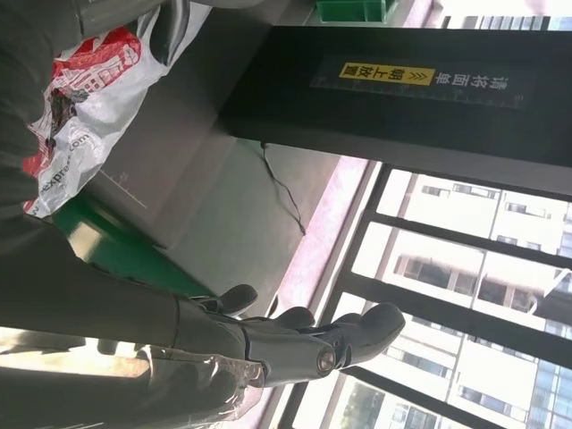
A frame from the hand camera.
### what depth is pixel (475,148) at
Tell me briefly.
30.0cm, roughly.

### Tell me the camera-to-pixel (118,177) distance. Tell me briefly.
Estimated at 33.0cm.

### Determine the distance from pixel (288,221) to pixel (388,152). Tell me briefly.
That's roughly 35.3cm.

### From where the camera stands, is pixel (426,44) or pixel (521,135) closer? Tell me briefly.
Pixel (521,135).

